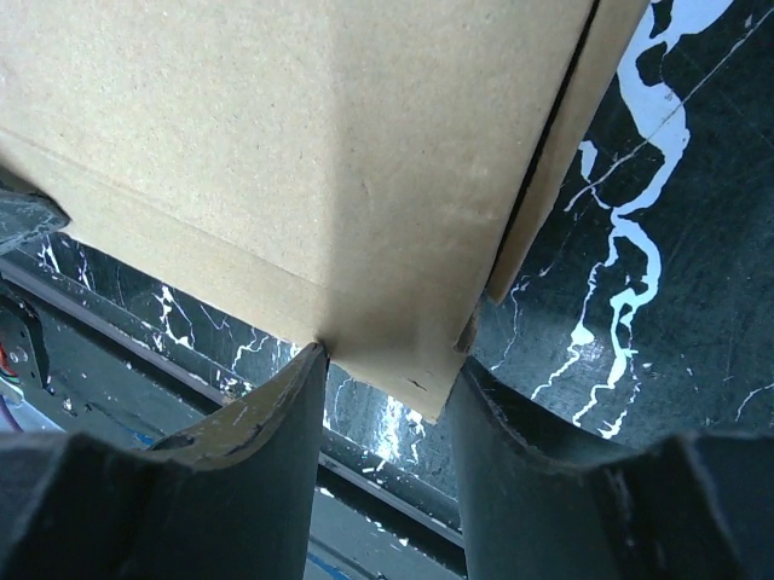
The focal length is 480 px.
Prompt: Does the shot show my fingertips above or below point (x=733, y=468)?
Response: above

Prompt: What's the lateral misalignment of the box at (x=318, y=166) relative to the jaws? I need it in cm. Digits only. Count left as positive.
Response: +1.7

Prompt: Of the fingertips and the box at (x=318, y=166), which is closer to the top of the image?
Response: the box at (x=318, y=166)

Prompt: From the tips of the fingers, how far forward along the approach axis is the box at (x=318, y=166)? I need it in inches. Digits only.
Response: 0.8

